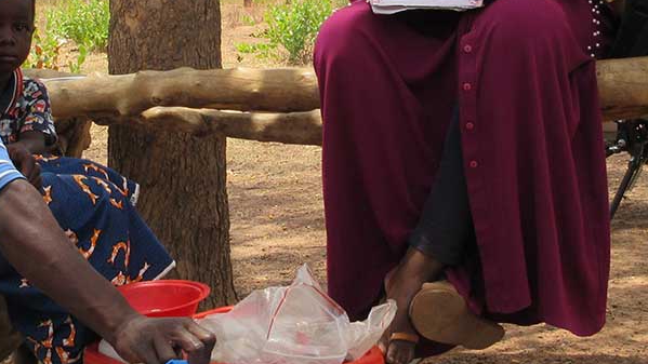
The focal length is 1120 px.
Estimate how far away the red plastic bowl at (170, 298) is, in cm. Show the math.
Edges: (120, 290), (210, 290)
Real size ≈ 22.5 cm
Size in the image = 210 - 120 = 90 px
Depth = focal length × real size / size in the image = 1120 × 22.5 / 90 = 280.0 cm
